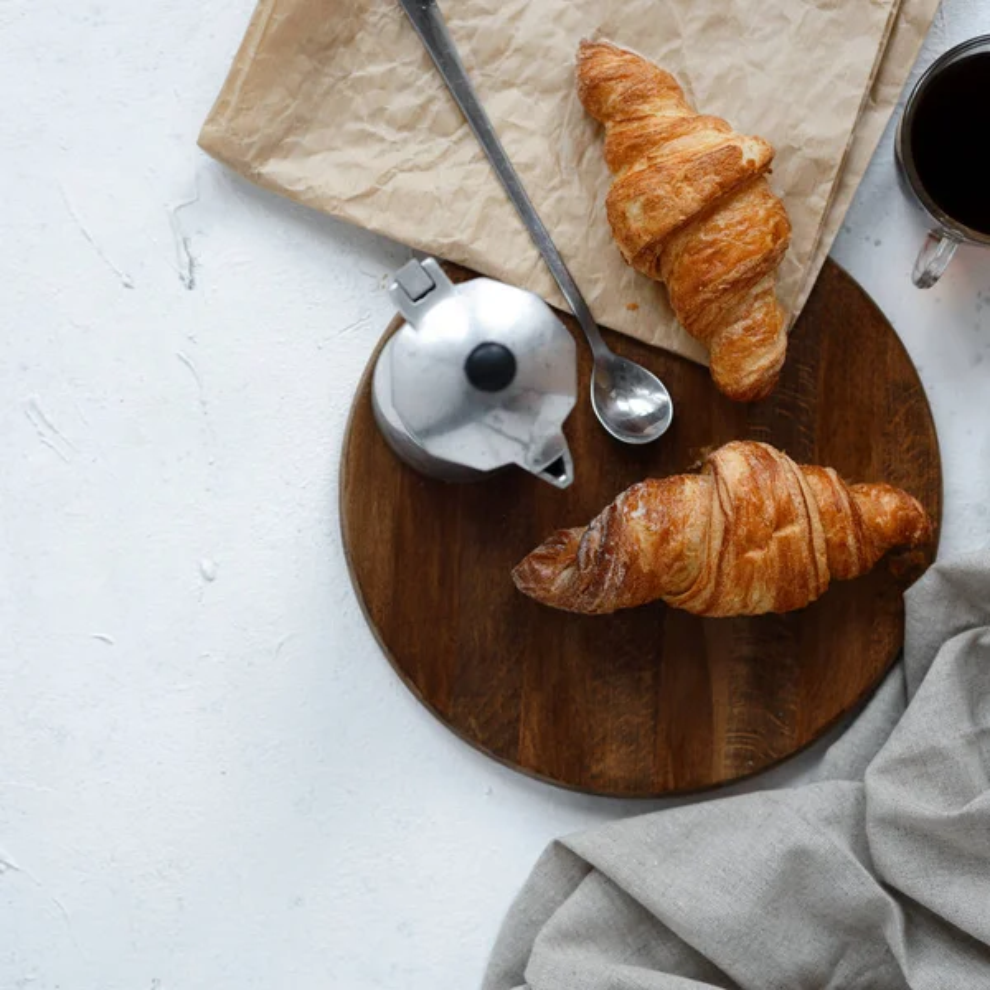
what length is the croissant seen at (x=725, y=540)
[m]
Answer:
0.156 metres
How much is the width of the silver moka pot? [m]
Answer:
0.095 metres
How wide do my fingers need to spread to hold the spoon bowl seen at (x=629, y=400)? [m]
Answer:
0.028 metres
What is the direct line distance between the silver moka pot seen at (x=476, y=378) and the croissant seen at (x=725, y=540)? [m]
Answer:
0.123 metres
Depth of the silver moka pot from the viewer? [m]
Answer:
0.713 metres
